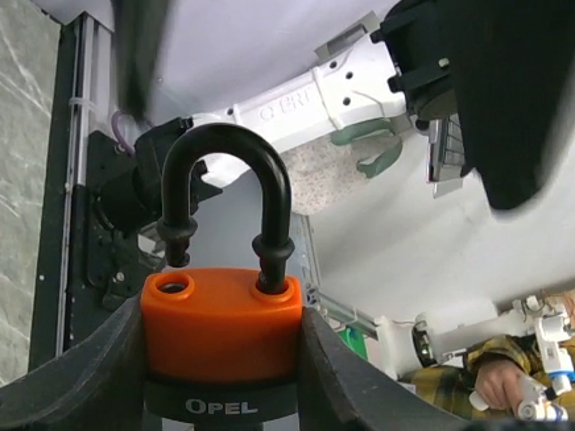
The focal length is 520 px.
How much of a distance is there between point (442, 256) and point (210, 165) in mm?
1325

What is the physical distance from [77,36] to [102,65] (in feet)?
0.153

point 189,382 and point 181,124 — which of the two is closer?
point 189,382

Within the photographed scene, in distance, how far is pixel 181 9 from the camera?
2.333 feet

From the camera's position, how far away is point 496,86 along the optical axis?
11.7 centimetres

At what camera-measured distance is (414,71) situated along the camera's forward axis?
0.435 m

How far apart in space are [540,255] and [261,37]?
4.594 ft

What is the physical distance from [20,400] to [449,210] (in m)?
1.438

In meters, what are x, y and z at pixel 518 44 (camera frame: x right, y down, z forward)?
(0.048, -0.036, 0.114)

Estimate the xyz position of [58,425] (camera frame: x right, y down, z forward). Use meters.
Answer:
(-0.032, 0.029, 0.068)

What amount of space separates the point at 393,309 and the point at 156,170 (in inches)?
64.90

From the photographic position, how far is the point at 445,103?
1.445 ft

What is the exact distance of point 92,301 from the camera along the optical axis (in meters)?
0.504

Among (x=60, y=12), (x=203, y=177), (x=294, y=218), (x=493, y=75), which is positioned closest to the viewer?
(x=493, y=75)

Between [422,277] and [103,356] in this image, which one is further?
[422,277]

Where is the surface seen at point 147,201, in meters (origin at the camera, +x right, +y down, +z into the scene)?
(-0.145, -0.015, 0.526)

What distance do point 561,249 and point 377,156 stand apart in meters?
1.146

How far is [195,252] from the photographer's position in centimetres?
69.7

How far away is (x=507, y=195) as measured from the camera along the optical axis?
11.0 cm

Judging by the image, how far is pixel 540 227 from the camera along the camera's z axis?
5.299 feet

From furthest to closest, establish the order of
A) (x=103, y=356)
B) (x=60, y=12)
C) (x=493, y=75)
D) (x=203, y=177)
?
(x=60, y=12) > (x=203, y=177) > (x=493, y=75) > (x=103, y=356)

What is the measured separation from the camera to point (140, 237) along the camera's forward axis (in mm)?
593

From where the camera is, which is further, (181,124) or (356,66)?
(181,124)
